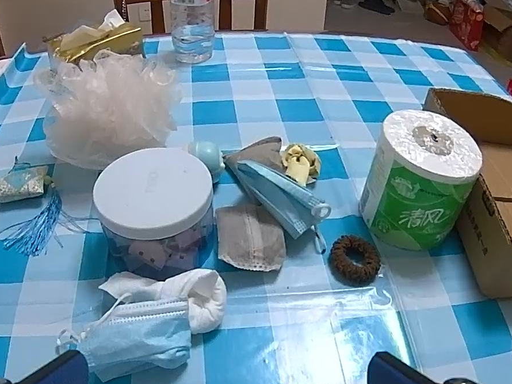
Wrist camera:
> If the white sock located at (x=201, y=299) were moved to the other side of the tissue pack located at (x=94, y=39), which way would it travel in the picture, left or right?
left
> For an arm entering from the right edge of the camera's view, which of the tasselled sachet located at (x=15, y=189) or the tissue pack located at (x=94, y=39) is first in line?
the tissue pack
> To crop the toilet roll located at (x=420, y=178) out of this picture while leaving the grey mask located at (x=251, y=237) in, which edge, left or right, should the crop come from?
right
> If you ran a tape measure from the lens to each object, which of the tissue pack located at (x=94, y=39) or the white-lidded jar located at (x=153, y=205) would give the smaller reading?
the white-lidded jar
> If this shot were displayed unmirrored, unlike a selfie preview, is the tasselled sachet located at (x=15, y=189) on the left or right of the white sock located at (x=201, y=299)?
left
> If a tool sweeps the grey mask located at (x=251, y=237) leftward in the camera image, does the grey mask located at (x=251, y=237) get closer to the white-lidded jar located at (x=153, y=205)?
yes
